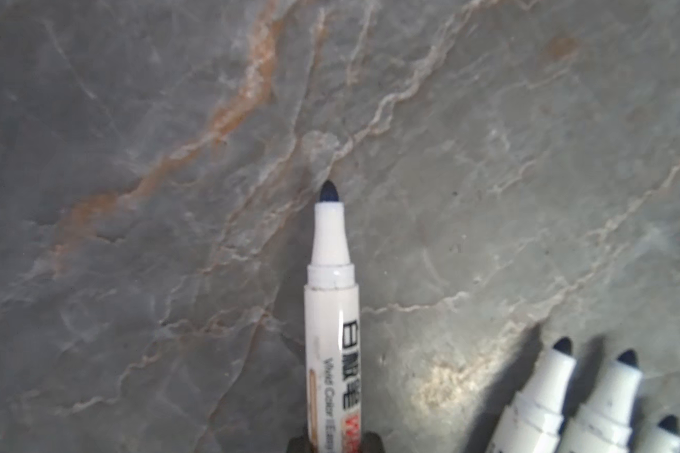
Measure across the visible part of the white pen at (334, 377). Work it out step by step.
Actual size ≈ 1.3 cm
Edge pixels: (307, 378), (360, 377)
Apparent size = √((360 - 307)² + (378 - 377)²) = 53 px
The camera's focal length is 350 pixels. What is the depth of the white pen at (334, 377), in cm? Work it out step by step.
Depth = focal length × actual size / apparent size = 350 × 1.3 / 53 = 8.6 cm
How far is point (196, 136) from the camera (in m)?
0.095
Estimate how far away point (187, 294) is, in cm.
9.7
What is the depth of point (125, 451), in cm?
10.0
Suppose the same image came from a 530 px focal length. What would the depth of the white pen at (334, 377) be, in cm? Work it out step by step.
Depth = focal length × actual size / apparent size = 530 × 1.3 / 53 = 13.0 cm
